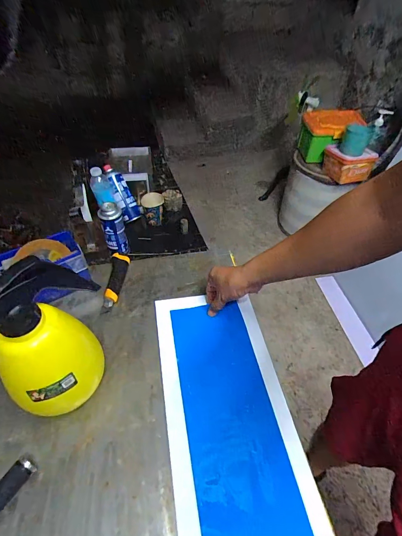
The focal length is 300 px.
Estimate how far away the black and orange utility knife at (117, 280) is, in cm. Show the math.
Edge pixels: (122, 254), (108, 309)
True span across the view ≈ 12.6 cm
Apparent span = √((122 − 108)² + (309 − 254)²) = 57 px
Distance from the camera = focal length × true span / apparent span = 300 × 12.6 / 57 = 66.3 cm
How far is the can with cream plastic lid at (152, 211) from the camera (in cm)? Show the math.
Edge pixels: (153, 192), (153, 226)
True span across the view ≈ 11.9 cm
Apparent span = 226 − 192 = 34 px
Distance from the camera = focal length × true span / apparent span = 300 × 11.9 / 34 = 105.0 cm
